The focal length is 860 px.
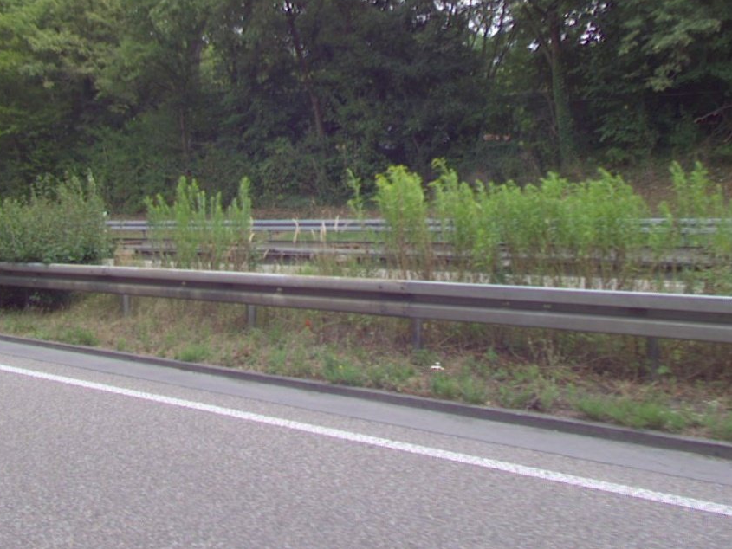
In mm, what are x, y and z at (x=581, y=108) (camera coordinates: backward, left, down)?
(-27858, -6701, -5097)

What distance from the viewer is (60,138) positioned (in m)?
41.8

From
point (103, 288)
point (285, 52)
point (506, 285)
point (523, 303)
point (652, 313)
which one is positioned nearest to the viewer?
point (652, 313)

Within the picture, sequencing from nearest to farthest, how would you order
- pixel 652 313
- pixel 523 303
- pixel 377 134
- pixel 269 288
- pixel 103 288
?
pixel 652 313 < pixel 523 303 < pixel 269 288 < pixel 103 288 < pixel 377 134

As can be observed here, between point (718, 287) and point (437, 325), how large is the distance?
235 centimetres

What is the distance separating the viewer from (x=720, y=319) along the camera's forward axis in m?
6.03

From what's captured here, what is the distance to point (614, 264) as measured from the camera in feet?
23.8

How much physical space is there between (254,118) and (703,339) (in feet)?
95.4

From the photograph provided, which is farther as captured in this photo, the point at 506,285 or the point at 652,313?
the point at 506,285

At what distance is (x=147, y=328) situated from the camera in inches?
362

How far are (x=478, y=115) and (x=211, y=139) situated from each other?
13.4 meters

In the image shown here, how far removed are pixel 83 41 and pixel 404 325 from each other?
33.4m

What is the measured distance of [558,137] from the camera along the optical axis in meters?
27.7

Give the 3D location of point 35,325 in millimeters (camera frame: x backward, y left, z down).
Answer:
(-10073, 3976, 599)

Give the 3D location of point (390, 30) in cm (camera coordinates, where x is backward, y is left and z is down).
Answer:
(-2782, -74, -769)

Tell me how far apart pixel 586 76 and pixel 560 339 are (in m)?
19.4

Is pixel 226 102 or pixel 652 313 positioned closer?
pixel 652 313

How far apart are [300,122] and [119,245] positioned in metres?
22.1

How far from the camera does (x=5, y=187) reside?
40.7 meters

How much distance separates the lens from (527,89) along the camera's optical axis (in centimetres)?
2998

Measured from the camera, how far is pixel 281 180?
103ft

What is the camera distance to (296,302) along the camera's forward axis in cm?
803

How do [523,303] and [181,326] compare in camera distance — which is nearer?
[523,303]
